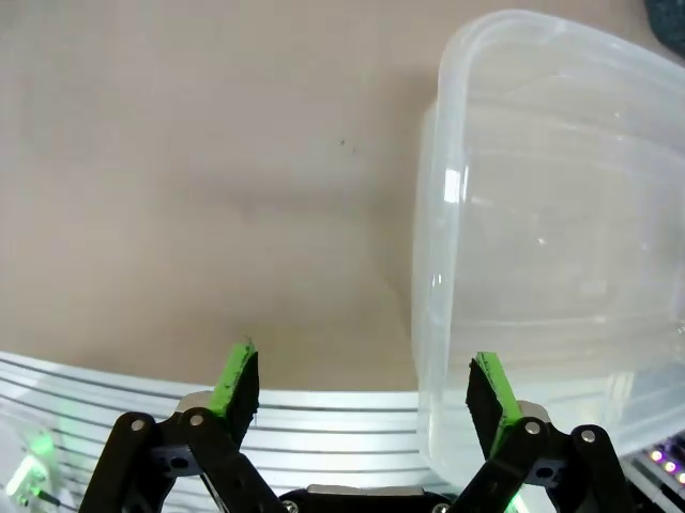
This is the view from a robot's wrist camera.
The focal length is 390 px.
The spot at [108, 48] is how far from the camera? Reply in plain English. Looks like 0.188 meters.
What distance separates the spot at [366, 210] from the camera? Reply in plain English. It's about 0.223 meters away.
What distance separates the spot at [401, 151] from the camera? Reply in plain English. 0.218 meters, roughly.
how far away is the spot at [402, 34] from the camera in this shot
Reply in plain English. Somewhere near 0.204 meters.
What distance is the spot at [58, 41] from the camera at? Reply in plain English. 0.181 meters, roughly.
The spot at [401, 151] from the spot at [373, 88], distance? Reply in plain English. approx 0.041 meters
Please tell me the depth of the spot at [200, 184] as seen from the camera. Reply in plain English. Around 0.212 meters.
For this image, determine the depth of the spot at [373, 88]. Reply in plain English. 0.210 meters or so.
